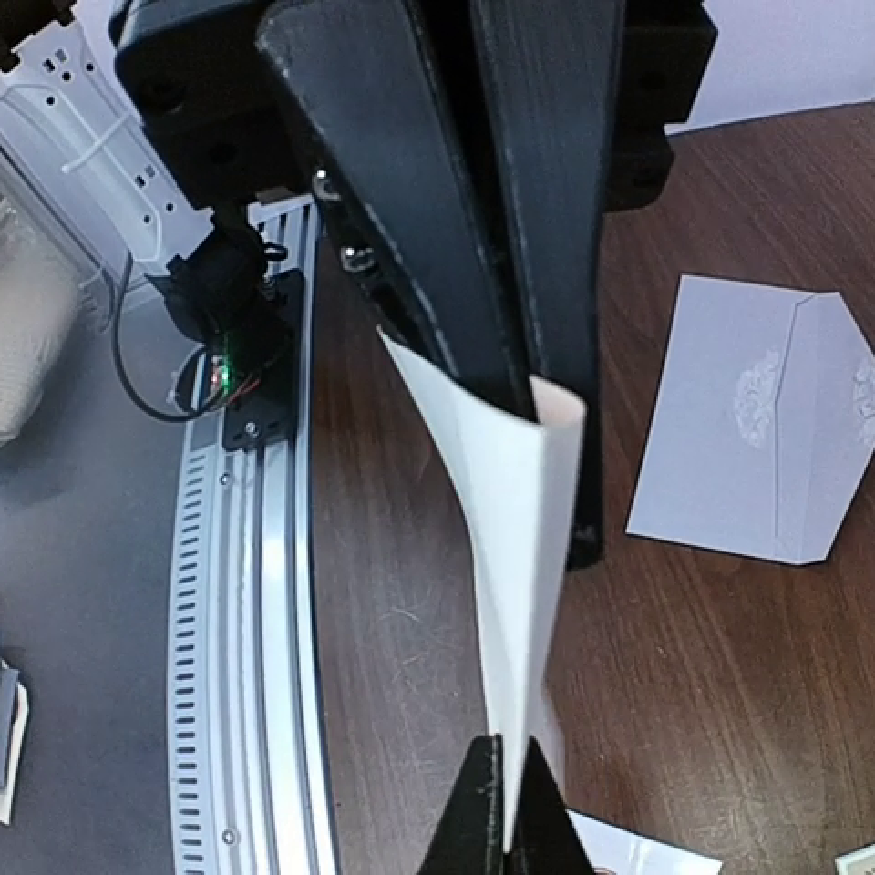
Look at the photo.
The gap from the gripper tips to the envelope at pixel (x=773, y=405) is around 36 centimetres.
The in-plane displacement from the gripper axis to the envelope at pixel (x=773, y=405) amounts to 19 centimetres to the right and 5 centimetres down.
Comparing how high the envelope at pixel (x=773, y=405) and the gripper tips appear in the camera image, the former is higher.
